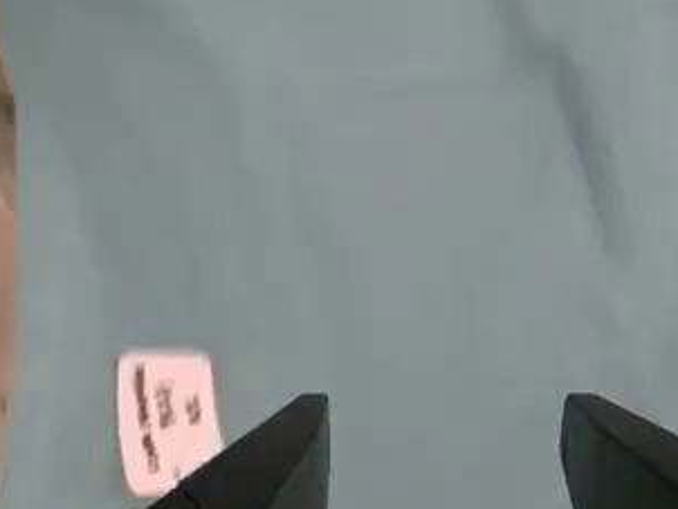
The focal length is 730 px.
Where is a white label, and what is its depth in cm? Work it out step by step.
Location: (169, 422)
Opposite edges: (117, 424), (218, 421)
Apparent span = sqrt((218 - 117)^2 + (424 - 421)^2) = 101 px
Real span: about 3.8 cm
Distance from the camera = focal length * real span / apparent span = 730 * 3.8 / 101 = 27.5 cm
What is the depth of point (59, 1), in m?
0.321
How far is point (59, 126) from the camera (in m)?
0.305
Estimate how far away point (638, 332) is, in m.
0.260
